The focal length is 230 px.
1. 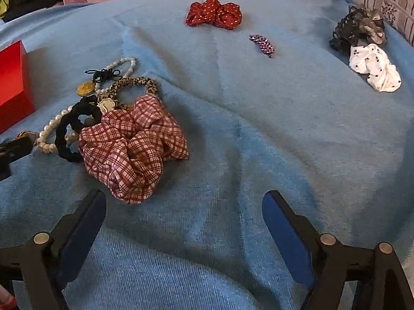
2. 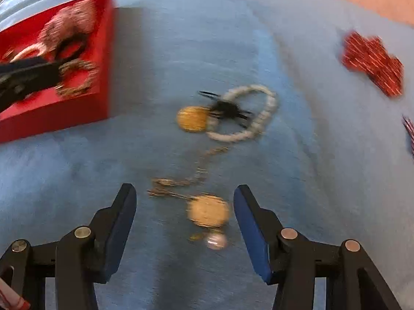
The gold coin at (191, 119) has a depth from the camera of 18.9 cm.
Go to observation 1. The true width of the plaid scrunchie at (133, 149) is 7.7 cm.
